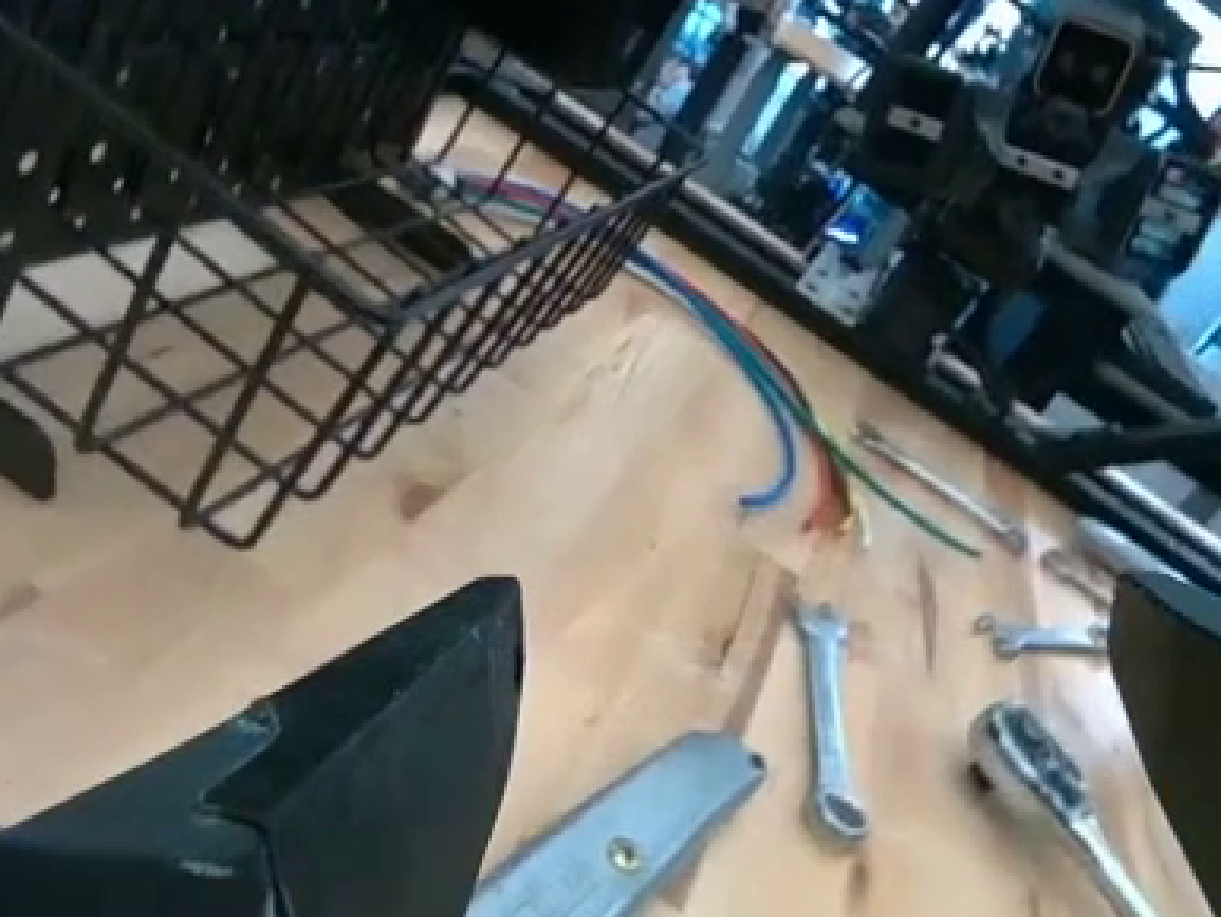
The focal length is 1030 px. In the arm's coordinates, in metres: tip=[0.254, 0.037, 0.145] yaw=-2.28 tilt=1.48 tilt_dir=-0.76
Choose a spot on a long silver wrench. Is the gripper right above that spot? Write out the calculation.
Long silver wrench: at (1025, 769)
Going straight down, the gripper lands: below the picture
Gap right in the picture ≈ 0.191 m
Gap up in the picture ≈ 0.195 m
Picture right, in the arm's axes = (cos(yaw), sin(yaw)) = (cos(-2.28), sin(-2.28)) = (-0.651, -0.759)
Picture up, in the arm's axes = (-sin(yaw), cos(yaw)) = (0.759, -0.651)
Move = gap right * picture right + gap up * picture up = 0.191 * (-0.651, -0.759) + 0.195 * (0.759, -0.651) = (0.024, -0.272) m
Target = tip + move = (0.254, 0.037) + (0.024, -0.272) = (0.278, -0.235) m
Length of the move = sqrt(0.024^2 + (-0.272)^2) = 0.273 m
Lined up (within 0.02 m)? 0.273 >= 0.02, so no
